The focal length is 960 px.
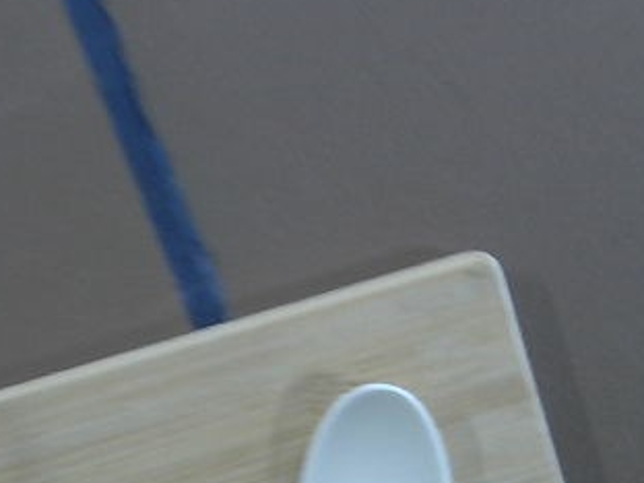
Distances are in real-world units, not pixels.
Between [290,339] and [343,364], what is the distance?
1.3 cm

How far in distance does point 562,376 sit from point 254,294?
76mm

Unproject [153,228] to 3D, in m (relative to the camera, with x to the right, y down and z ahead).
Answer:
(-0.041, -0.003, 0.231)

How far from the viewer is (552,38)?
0.799ft

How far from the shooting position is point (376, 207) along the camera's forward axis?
234 mm

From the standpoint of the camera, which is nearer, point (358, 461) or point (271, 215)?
point (358, 461)

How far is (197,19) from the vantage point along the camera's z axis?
0.235 meters

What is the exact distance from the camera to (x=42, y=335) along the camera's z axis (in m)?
0.225

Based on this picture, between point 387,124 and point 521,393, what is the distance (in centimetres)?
7.1

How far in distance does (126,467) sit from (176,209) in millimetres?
62

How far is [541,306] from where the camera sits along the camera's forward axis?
0.236 m

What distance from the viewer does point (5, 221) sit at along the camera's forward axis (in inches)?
8.94

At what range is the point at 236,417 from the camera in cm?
21.4

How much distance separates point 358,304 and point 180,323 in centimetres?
4.3

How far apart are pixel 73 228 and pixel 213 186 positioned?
35mm

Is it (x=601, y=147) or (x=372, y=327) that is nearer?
(x=372, y=327)

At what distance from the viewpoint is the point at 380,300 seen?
8.65 inches

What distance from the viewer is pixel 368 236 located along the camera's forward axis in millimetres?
233

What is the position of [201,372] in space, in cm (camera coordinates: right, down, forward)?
(-2.7, 3.0, 21.5)

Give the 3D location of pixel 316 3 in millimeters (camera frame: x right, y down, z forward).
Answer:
(-2, -58, 238)

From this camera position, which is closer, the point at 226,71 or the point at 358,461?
the point at 358,461
